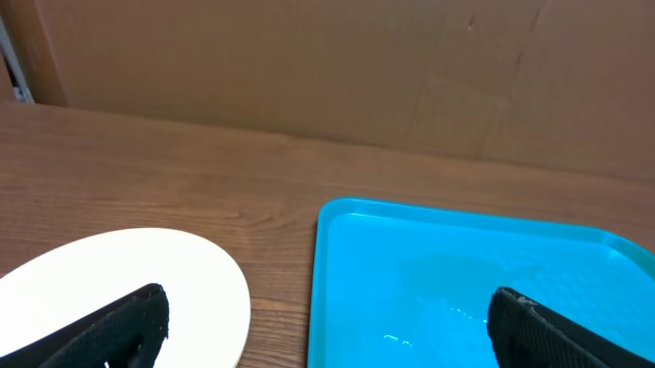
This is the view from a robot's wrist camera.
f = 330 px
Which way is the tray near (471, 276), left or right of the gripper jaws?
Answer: Looks like right.
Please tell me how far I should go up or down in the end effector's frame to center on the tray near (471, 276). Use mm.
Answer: It's 168 mm down in the gripper's frame.
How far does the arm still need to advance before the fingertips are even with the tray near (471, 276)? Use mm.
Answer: Approx. 200 mm.
